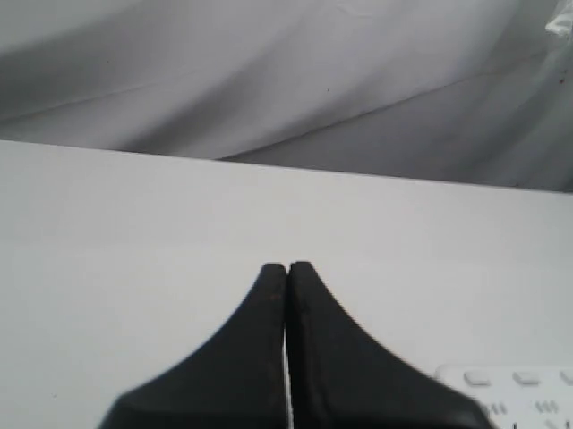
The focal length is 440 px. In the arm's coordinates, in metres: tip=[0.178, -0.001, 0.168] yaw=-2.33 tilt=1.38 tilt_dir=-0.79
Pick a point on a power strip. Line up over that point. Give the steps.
Power strip: at (516, 393)
Spot straight below the gripper: below the image
Gap right in the image ≈ 0.184 m
Gap up in the image ≈ 0.108 m
Image right, in the arm's axes = (cos(yaw), sin(yaw)) = (cos(-2.33), sin(-2.33)) = (-0.688, -0.725)
Image up, in the arm's axes = (-sin(yaw), cos(yaw)) = (0.725, -0.688)
Move = gap right · image right + gap up · image up = 0.184 · (-0.688, -0.725) + 0.108 · (0.725, -0.688) = (-0.048, -0.208) m
Target = tip + move = (0.178, -0.001) + (-0.048, -0.208) = (0.130, -0.209) m
Distance to move = √((-0.048)² + (-0.208)²) = 0.213 m
Lined up before the move (within 0.02 m)? 0.213 ≥ 0.02, so no
